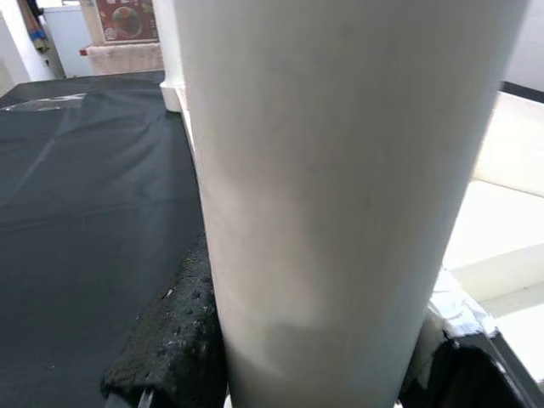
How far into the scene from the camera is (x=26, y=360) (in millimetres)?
183

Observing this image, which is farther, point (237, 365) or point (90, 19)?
point (90, 19)

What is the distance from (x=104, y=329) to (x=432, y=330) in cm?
19.1

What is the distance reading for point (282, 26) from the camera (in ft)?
0.136

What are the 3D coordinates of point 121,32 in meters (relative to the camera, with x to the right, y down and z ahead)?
(-0.546, -0.630, 1.255)

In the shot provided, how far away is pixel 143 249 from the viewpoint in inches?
10.18

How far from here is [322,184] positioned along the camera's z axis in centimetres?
5.0

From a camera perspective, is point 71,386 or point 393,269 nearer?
point 393,269

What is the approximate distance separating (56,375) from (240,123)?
18.9cm

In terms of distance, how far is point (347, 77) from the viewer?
0.141 feet

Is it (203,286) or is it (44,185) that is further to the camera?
(44,185)

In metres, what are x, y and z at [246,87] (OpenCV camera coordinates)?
(-0.003, -0.016, 0.047)

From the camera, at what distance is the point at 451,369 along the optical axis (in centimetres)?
6.0

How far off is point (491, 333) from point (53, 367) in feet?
0.660

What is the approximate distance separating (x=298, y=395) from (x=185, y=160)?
1.159 ft

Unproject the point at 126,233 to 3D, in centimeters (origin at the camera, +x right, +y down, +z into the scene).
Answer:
(-11.6, 2.2, 27.6)

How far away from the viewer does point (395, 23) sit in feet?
0.130

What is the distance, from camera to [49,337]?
0.196m

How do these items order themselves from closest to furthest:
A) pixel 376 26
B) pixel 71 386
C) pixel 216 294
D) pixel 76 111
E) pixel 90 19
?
pixel 376 26 → pixel 216 294 → pixel 71 386 → pixel 76 111 → pixel 90 19

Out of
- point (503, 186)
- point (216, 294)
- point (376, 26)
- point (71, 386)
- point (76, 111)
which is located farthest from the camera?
point (76, 111)

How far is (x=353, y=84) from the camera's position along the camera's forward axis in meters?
0.043
